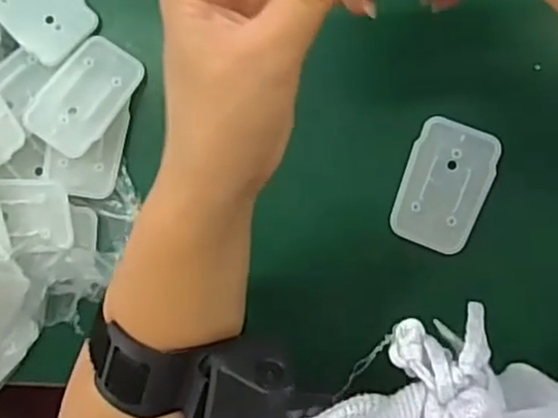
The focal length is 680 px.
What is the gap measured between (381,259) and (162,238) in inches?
5.82

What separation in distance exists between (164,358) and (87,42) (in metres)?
0.202

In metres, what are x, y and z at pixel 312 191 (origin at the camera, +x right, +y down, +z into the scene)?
(0.019, -0.011, 0.380)

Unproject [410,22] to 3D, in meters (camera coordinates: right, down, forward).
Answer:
(0.073, -0.104, 0.366)

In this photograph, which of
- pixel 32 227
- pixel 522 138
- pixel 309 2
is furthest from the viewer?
pixel 32 227

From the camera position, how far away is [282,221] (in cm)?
37.7

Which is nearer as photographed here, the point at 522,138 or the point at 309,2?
the point at 309,2

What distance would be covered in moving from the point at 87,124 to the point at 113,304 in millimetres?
134

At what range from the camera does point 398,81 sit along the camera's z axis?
14.71 inches

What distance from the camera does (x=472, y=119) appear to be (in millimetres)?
373

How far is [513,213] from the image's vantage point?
37.5 centimetres

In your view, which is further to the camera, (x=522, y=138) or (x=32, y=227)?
(x=32, y=227)

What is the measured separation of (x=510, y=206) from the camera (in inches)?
14.75

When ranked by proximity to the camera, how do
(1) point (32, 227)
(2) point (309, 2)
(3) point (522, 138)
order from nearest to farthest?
(2) point (309, 2) < (3) point (522, 138) < (1) point (32, 227)

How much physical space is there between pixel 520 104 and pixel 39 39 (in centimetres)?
28.2

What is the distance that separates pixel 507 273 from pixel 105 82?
10.00 inches

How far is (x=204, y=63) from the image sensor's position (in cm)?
23.8

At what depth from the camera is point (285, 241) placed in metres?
0.377

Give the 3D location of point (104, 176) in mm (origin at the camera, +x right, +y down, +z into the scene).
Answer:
(-104, -21, 412)

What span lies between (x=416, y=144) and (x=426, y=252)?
60mm

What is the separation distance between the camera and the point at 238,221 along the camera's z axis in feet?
0.968

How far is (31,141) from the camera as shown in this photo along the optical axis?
1.334 ft
